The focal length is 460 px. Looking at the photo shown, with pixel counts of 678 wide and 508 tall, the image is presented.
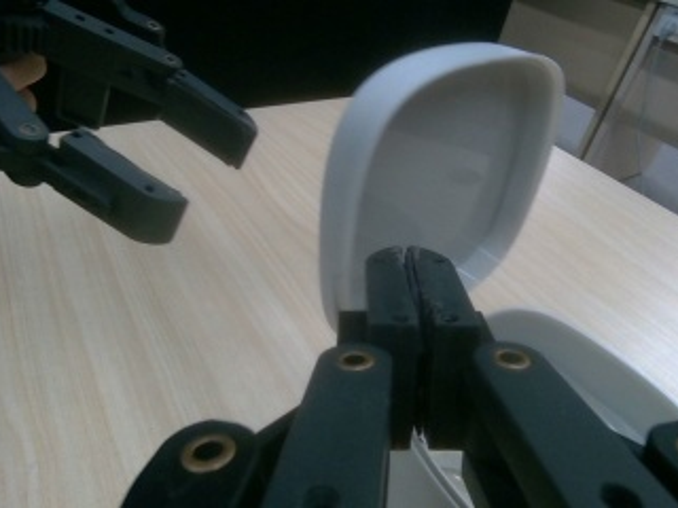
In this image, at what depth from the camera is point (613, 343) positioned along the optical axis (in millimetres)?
283

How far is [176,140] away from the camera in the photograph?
0.404 m

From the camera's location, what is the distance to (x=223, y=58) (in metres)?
0.812

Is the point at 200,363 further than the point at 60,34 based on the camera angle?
Yes

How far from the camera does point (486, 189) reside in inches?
5.39

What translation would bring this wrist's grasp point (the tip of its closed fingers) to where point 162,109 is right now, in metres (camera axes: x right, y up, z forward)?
(-0.090, 0.071, 0.090)

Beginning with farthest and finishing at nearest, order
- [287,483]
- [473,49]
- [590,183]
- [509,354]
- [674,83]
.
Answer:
[674,83] → [590,183] → [473,49] → [509,354] → [287,483]

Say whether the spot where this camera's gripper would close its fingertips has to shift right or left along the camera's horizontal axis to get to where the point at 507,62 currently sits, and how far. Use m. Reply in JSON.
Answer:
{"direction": "right", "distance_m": 0.023}

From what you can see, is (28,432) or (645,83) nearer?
(28,432)

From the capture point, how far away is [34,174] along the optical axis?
148mm

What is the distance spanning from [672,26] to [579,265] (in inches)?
56.77

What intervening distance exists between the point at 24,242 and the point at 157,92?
0.162 metres

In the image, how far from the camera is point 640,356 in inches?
10.90

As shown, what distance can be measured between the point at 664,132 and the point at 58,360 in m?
1.776

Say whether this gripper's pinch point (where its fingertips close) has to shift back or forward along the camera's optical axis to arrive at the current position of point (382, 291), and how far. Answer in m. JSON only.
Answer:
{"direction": "back", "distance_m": 0.022}

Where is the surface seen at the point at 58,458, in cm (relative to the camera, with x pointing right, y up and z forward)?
(-11.7, -8.6, 19.7)

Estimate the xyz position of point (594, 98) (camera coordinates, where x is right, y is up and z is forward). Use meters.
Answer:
(0.907, 0.553, 1.583)

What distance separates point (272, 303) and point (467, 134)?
0.184 metres

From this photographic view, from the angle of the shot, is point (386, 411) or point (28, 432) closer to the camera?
point (386, 411)

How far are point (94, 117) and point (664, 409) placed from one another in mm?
235

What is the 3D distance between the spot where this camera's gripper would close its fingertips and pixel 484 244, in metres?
0.053

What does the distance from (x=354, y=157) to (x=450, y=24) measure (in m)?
1.188

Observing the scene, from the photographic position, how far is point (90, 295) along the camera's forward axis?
265 mm

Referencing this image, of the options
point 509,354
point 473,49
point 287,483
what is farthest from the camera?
point 473,49

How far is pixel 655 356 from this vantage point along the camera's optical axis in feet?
0.913

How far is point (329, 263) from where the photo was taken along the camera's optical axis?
88mm

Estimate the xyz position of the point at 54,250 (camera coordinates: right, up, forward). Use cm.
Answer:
(-17.4, 0.2, 28.9)
